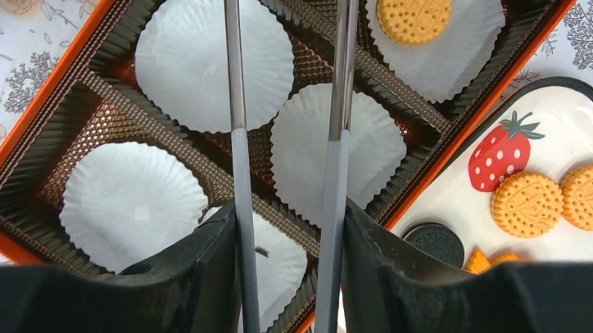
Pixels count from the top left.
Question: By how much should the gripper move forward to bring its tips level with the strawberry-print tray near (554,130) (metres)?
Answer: ~0.096 m.

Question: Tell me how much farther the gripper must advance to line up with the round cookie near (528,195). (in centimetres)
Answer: ~5.7 cm.

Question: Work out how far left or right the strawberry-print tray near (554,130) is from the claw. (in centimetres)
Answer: 18.9 cm to the right.

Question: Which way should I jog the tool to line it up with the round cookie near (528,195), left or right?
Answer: Right.

